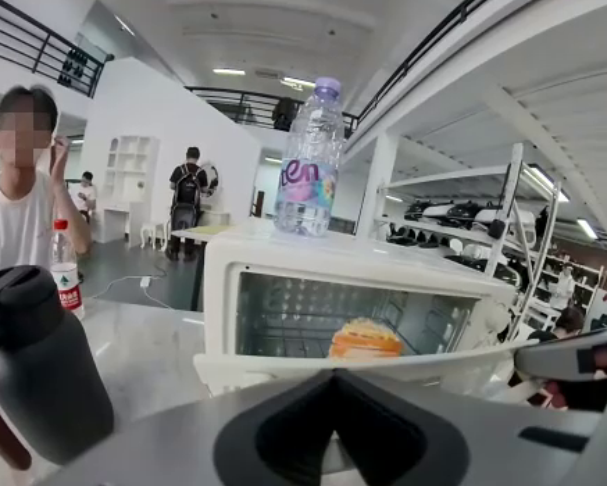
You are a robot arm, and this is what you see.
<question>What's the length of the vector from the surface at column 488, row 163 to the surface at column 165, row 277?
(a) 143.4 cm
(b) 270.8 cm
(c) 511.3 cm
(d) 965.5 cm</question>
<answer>c</answer>
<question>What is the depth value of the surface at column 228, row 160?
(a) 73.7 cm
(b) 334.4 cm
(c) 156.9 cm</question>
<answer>b</answer>
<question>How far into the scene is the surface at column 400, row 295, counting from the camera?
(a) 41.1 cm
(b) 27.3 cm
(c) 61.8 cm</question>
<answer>a</answer>
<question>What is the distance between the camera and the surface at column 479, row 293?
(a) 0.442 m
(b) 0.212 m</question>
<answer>b</answer>
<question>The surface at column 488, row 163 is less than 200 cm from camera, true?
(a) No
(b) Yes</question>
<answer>a</answer>
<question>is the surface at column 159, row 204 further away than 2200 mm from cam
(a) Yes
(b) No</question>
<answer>a</answer>
